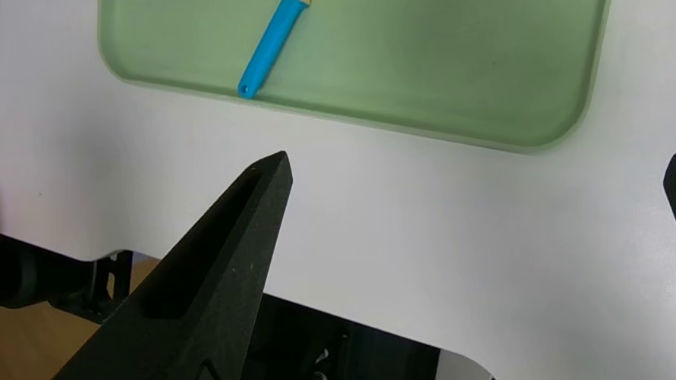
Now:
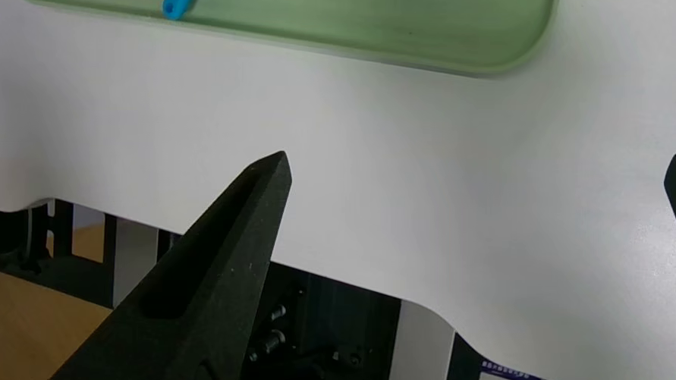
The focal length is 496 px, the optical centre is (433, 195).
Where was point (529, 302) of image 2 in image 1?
[567, 357]
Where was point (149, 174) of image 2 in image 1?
hidden
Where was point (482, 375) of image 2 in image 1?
out of view
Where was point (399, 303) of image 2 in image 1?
[438, 352]
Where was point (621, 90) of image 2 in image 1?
[650, 168]
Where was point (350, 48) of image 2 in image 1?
[404, 126]
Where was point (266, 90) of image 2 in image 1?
[327, 160]
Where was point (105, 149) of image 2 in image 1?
[178, 208]
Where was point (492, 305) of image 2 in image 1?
[532, 359]
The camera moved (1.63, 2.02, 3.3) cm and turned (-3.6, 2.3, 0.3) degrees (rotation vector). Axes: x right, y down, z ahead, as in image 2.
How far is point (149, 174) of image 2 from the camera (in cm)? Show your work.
Same point in image 1: hidden, so can't triangulate
Depth: about 34.4 cm
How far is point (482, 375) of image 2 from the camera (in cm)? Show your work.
Same point in image 1: out of view, so can't triangulate
Depth: about 41.9 cm
